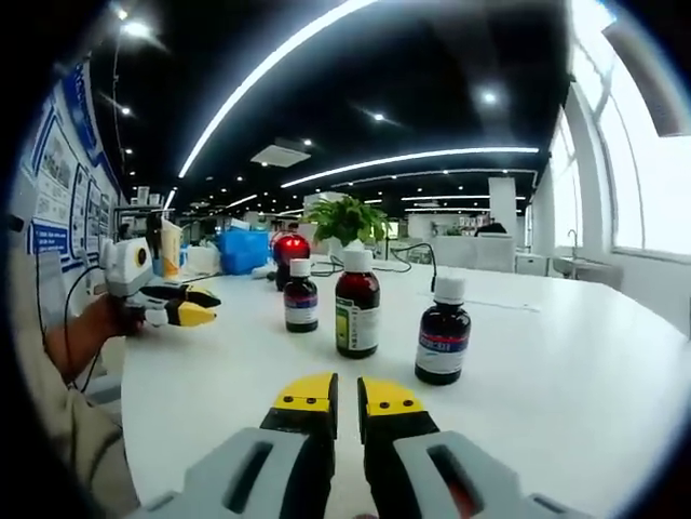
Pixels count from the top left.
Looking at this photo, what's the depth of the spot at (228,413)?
0.13 m
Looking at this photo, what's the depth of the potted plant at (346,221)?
0.94 m
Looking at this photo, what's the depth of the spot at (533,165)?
3.36 m
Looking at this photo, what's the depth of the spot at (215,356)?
0.21 m
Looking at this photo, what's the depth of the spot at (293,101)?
2.45 m
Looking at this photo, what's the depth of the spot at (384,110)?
2.69 m
